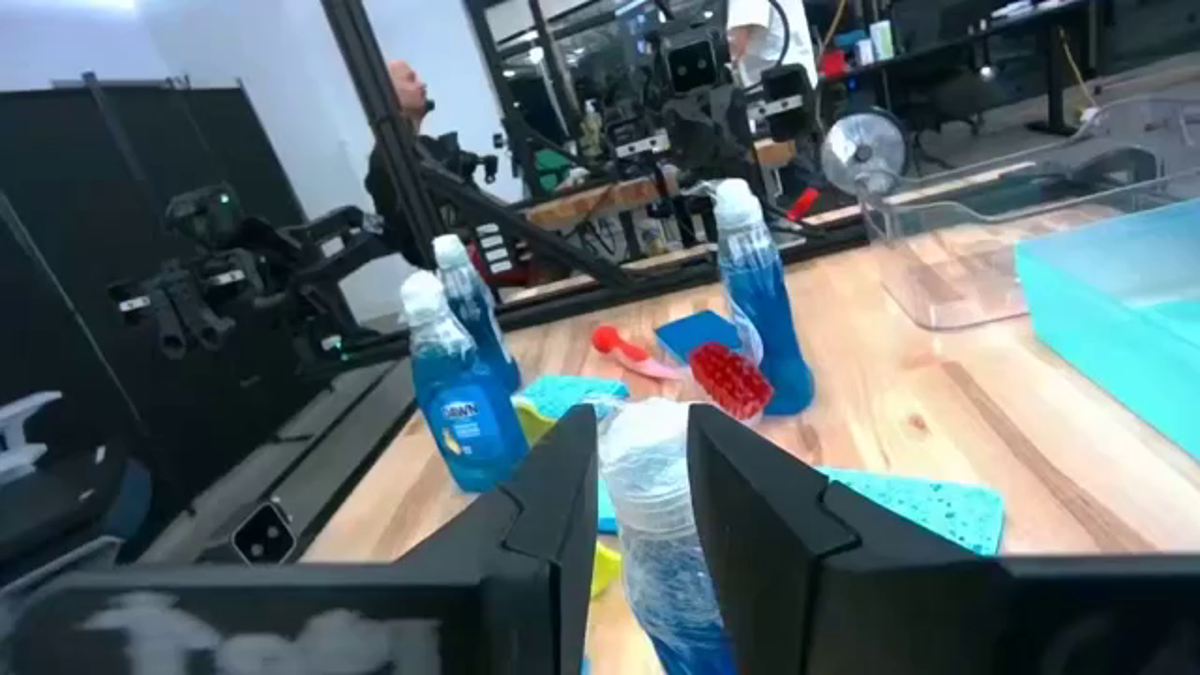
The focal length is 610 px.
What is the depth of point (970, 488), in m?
0.31
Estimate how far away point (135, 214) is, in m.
2.54
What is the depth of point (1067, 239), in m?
0.41
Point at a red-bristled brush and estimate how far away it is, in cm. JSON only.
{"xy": [726, 375], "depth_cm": 42.1}
